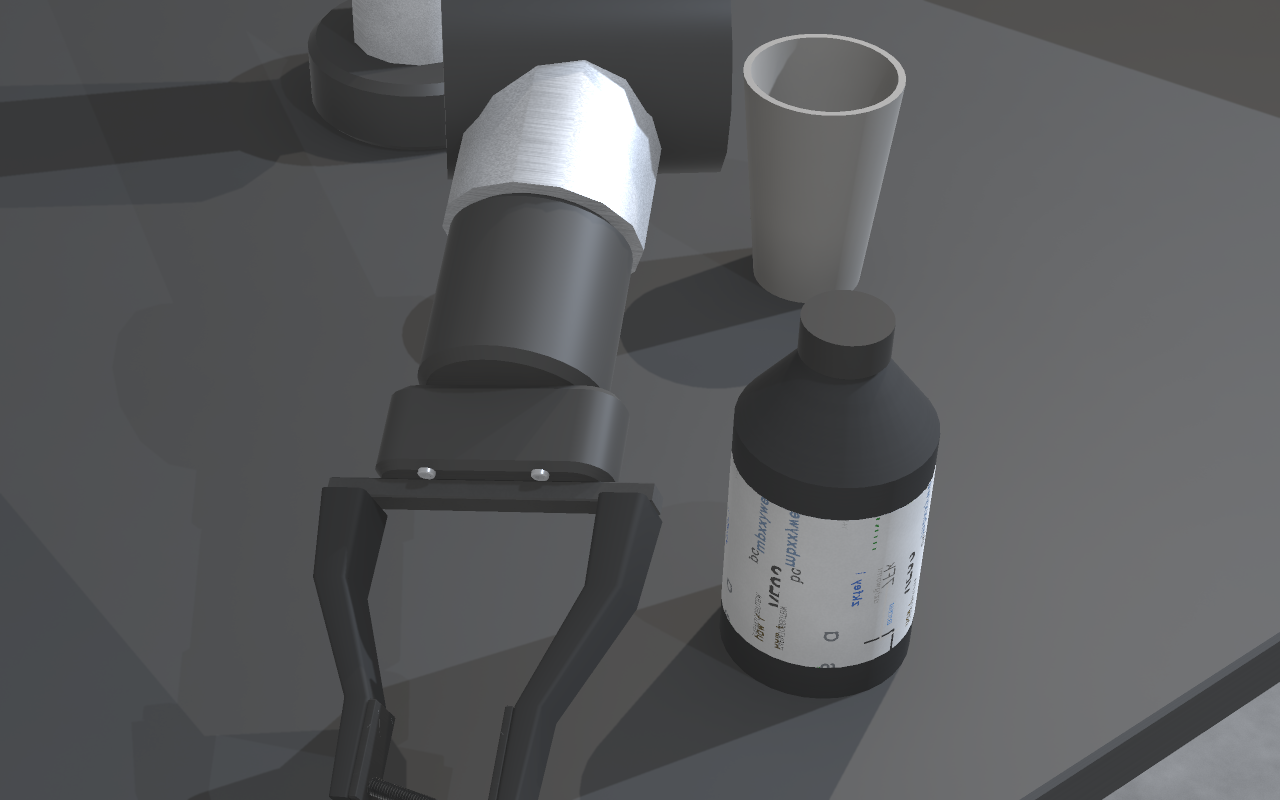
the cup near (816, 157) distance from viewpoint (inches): 34
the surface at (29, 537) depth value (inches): 31
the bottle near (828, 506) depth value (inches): 27
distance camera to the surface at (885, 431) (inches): 27
